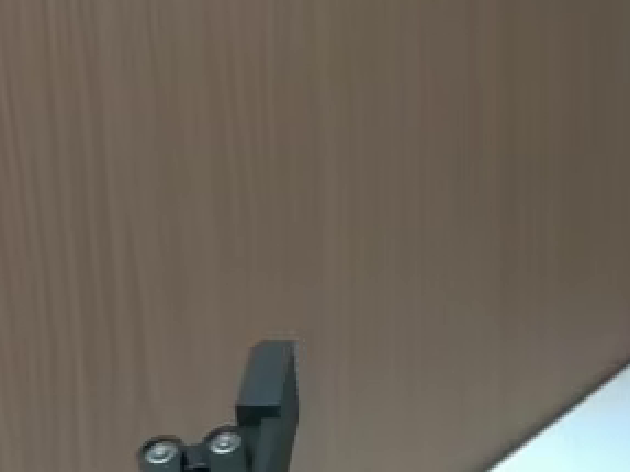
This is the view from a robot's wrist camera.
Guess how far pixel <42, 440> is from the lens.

about 0.361 metres

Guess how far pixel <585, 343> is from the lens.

about 0.678 metres

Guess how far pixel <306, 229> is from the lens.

about 0.439 metres

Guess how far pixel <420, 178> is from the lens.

about 0.495 metres

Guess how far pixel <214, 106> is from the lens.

about 0.386 metres

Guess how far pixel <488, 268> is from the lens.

about 0.562 metres

